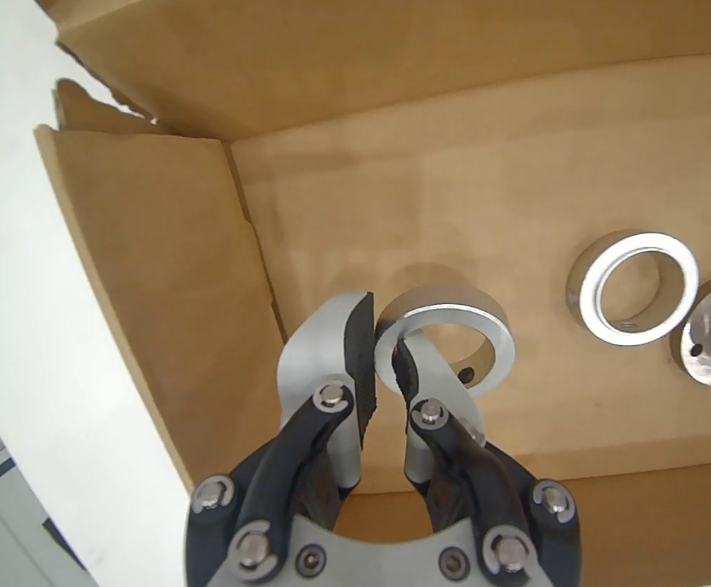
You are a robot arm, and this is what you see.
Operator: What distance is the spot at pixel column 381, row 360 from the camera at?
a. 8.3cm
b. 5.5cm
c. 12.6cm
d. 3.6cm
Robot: c. 12.6cm
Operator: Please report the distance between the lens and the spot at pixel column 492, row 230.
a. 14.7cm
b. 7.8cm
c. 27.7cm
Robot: a. 14.7cm
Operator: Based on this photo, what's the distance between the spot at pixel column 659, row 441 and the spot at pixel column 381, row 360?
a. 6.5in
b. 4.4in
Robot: a. 6.5in
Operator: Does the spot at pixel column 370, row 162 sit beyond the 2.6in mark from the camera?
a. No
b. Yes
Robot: b. Yes
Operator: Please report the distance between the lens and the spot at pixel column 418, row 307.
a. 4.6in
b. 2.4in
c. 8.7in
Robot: a. 4.6in
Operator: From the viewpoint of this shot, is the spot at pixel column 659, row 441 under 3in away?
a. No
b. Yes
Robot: a. No
